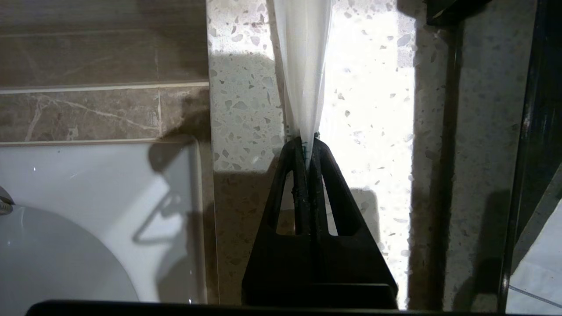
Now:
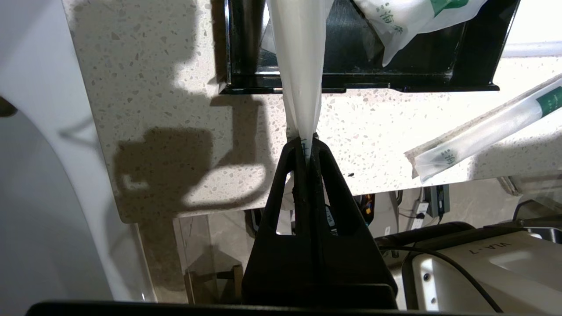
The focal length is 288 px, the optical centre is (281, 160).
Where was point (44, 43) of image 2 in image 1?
[164, 196]
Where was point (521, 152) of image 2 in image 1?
out of view
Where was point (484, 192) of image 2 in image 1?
out of view
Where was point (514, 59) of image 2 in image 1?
out of view
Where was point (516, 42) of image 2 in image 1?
out of view
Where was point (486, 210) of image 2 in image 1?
out of view
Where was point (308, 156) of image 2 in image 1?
on the gripper
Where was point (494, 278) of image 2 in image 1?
out of view
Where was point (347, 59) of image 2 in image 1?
out of view
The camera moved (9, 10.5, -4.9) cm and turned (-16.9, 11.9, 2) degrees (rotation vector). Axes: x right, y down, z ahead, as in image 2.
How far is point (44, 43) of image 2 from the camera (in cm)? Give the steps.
In image 1: (164, 196)
Lens distortion: small
Corrected for the turn = (164, 196) rotated by (16.9, -11.9, -2) degrees = (86, 115)
Parallax in y = 115 - 43 = 72 px
Pixels from centre = 115 - 160 = -45 px
Depth = (focal length * move down - pixels from centre * move ahead) / parallax = (288 * 10.5 - (-45) * (-4.9)) / 72 = (3024 - 220.5) / 72 = 2803.5 / 72 = 38.9 cm
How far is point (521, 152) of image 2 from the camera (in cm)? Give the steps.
In image 1: out of view, so can't triangulate
Depth by eye ~ 31.2 cm
